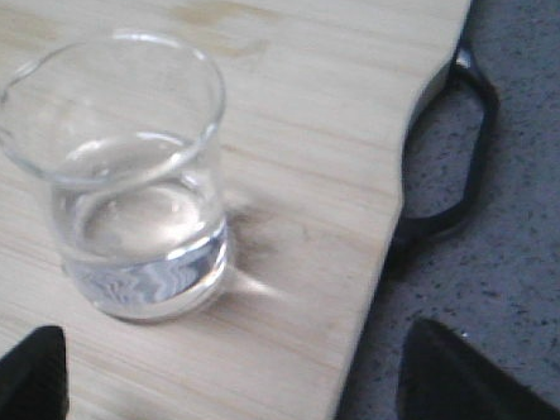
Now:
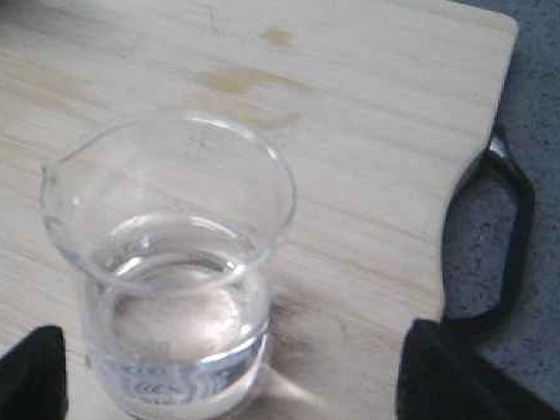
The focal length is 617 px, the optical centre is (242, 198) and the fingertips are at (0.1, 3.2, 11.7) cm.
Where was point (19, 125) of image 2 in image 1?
out of view
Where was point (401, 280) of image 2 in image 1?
[361, 186]
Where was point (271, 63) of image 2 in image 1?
out of view
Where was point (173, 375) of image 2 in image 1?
[136, 269]
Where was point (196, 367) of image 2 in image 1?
[156, 261]
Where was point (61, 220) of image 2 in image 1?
[12, 133]
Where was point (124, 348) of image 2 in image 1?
[92, 251]
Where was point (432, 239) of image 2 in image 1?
[393, 148]
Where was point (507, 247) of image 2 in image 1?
[472, 153]
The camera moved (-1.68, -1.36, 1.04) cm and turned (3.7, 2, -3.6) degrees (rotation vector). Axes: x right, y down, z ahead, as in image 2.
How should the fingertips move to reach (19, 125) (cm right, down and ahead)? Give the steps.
Match in image 1: out of view, so can't triangulate
Depth ≈ 22.2 cm
Right of the camera = (x − centre x) × depth ÷ focal length = (19 − 242) × 22.2 ÷ 617 = -8.0 cm
Down from the camera = (y − centre y) × depth ÷ focal length = (125 − 198) × 22.2 ÷ 617 = -2.6 cm
Offset = (right, down, depth) − fingertips = (-8.0, -2.6, 22.2) − (0.1, 3.2, 11.7) = (-8.1, -5.8, 10.5) cm
If I closed now, would that point be between the fingertips? no
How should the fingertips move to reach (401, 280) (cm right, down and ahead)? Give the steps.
Match in image 1: (361, 186)
Lens distortion: small
Corrected for the turn = (361, 186) rotated by (-3.7, -2, 3.6) degrees = (338, 233)
Shift in x = 338 − 401 = -63 px
Pixels from centre = 338 − 242 = 96 px
Depth = (focal length × move right − pixels from centre × move ahead) ÷ shift = (617 × (-1.68) − 96 × 1.04) ÷ (-63) = (-1036.56 − 99.84) ÷ (-63) = -1136.4 ÷ (-63) = 18.0 cm
Right of the camera = (x − centre x) × depth ÷ focal length = (401 − 242) × 18.0 ÷ 617 = 4.6 cm
Down from the camera = (y − centre y) × depth ÷ focal length = (280 − 198) × 18.0 ÷ 617 = 2.4 cm
Offset = (right, down, depth) − fingertips = (4.6, 2.4, 18.0) − (0.1, 3.2, 11.7) = (4.5, -0.8, 6.3) cm
If I closed now, would that point be between the fingertips? no
